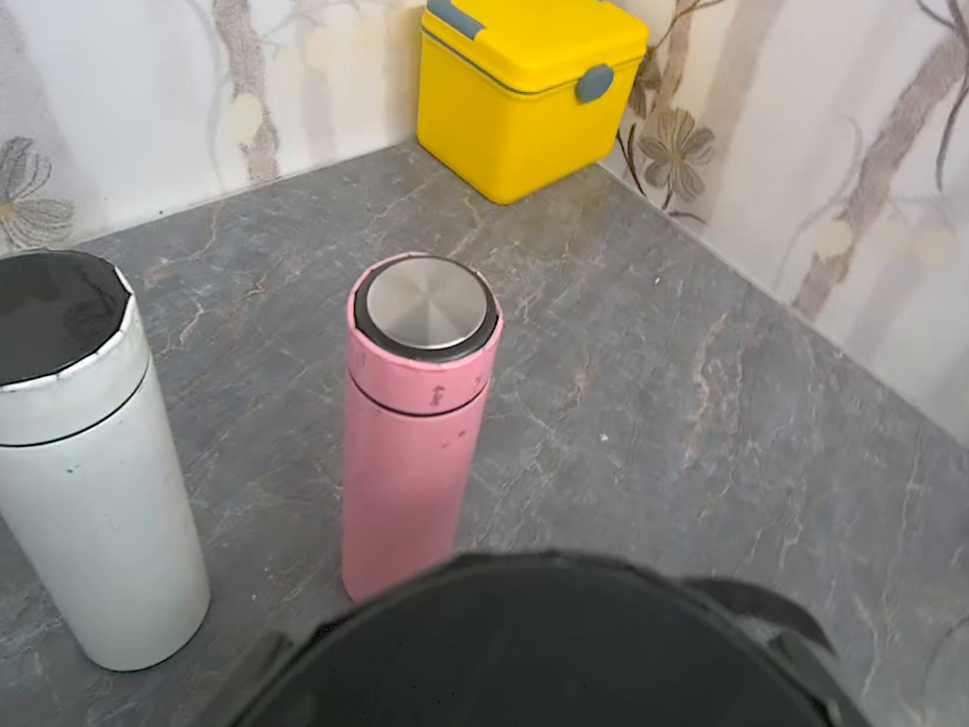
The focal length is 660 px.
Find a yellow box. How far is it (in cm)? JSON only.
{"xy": [531, 51], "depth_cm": 62.0}
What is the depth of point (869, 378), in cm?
64.7
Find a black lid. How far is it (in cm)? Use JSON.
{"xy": [23, 312], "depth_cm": 22.3}
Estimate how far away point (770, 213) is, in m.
0.748
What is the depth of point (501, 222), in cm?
68.9
